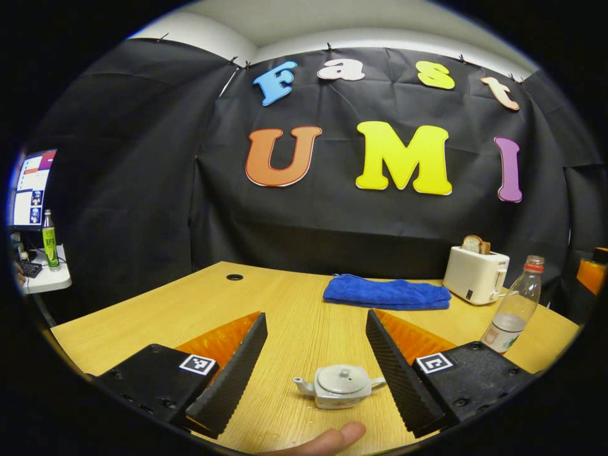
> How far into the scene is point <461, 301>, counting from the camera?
Approx. 39.5cm.
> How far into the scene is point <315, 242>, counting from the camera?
Approx. 67.0cm.
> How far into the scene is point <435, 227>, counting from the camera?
Approx. 55.9cm.
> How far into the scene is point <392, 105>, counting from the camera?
Approx. 59.1cm.
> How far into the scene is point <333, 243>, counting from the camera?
Approx. 65.5cm.
